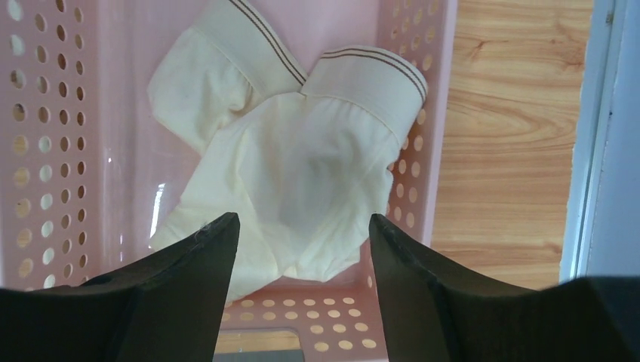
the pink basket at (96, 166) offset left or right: Left by 13.7cm.
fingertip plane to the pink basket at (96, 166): 6.0cm.
